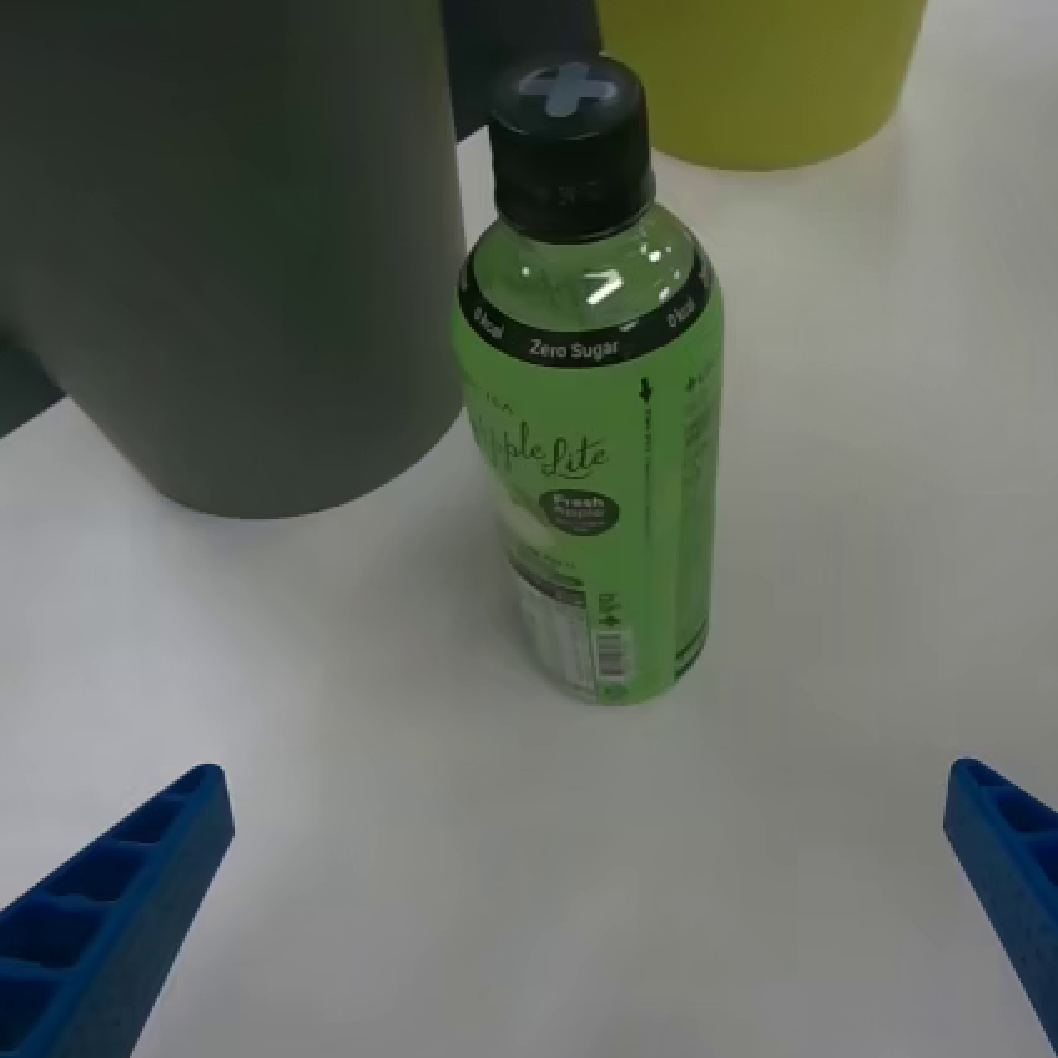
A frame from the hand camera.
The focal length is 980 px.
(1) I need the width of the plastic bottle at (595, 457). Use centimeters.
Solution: roughly 6.0 centimeters
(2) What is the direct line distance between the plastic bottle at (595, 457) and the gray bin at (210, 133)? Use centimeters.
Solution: roughly 13.3 centimeters
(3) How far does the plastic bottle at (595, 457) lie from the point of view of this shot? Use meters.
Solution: roughly 0.220 meters
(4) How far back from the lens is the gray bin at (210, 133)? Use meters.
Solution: roughly 0.249 meters
